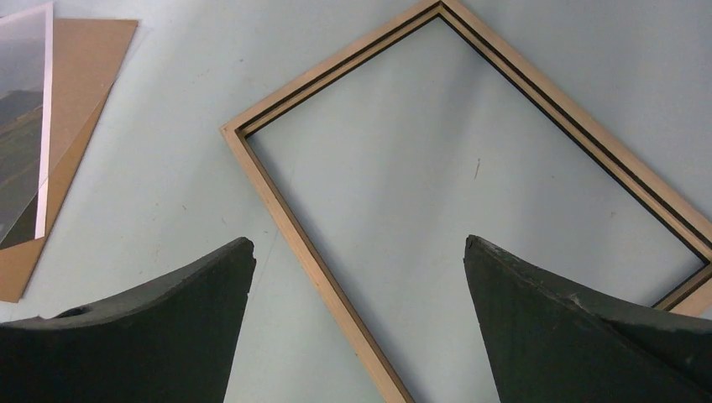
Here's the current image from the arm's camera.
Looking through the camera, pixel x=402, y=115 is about 42 centimeters away.
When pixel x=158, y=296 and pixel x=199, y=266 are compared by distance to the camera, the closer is pixel x=158, y=296.
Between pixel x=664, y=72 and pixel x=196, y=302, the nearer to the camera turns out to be pixel x=196, y=302.
